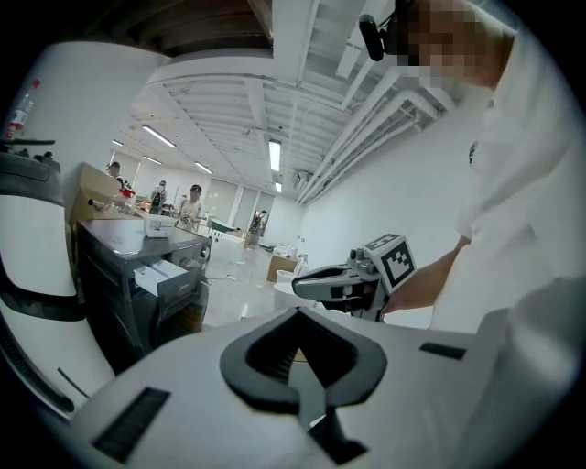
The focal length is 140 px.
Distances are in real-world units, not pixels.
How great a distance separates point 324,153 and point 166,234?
7.631ft

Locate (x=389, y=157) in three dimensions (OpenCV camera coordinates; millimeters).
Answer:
(1027, -851, 1202)

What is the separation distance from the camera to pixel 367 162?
1.669 m

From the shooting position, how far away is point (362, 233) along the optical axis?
1473 mm

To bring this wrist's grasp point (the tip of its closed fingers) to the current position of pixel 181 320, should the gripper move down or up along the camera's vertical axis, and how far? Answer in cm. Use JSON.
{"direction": "down", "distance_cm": 39.4}

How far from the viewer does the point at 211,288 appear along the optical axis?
6.832 ft

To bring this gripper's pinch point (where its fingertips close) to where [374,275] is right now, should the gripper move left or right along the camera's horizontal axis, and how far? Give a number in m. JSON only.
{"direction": "right", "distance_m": 0.108}

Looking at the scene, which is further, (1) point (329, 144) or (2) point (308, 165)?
(2) point (308, 165)

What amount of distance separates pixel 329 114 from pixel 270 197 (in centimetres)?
366.0

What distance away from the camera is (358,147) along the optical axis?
160.3cm

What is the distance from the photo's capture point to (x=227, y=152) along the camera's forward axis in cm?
345.5

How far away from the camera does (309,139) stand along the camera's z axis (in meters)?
2.101

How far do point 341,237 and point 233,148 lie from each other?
3.497 m

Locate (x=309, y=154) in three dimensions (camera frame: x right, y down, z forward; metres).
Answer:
(0.300, -1.661, 2.573)

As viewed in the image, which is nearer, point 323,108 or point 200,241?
point 200,241

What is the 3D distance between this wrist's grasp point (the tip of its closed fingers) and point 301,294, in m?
0.097

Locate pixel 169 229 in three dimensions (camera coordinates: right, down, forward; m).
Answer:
(-0.625, -0.032, 0.559)

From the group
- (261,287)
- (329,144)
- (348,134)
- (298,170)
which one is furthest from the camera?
(298,170)

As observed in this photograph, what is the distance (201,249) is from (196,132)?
12.068ft

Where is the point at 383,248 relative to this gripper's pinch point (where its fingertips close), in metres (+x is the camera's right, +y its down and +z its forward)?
(0.118, -0.035, 0.067)

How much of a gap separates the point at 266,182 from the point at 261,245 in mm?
2247

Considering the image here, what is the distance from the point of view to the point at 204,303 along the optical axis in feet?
2.534

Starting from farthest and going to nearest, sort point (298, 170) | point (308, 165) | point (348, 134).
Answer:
point (298, 170)
point (308, 165)
point (348, 134)

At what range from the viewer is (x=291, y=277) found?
2785mm

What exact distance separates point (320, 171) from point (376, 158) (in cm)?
115.9

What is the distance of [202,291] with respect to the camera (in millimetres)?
720

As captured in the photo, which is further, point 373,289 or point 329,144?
point 329,144
